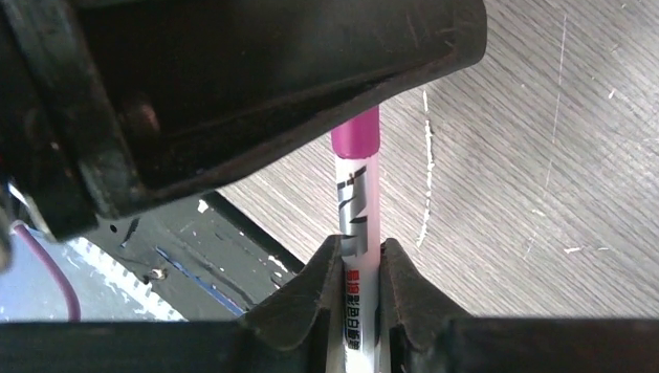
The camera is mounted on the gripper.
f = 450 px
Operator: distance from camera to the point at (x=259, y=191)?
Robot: 261 millimetres
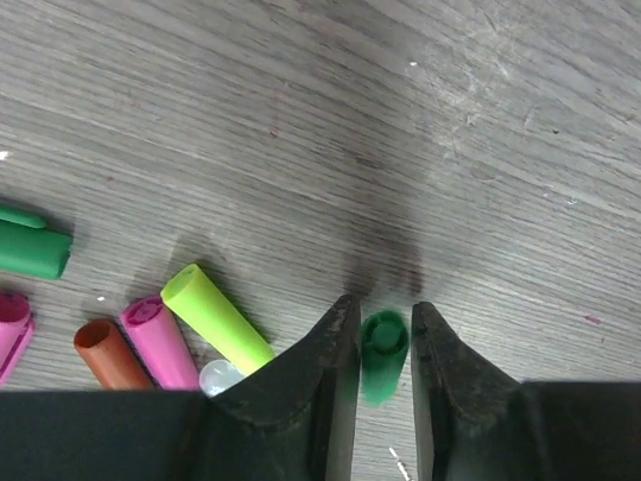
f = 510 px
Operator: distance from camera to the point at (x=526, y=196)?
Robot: 125 millimetres
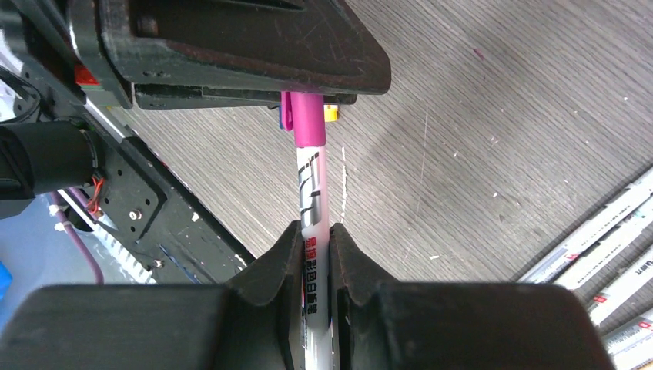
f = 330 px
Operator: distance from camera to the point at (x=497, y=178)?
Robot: 201 millimetres
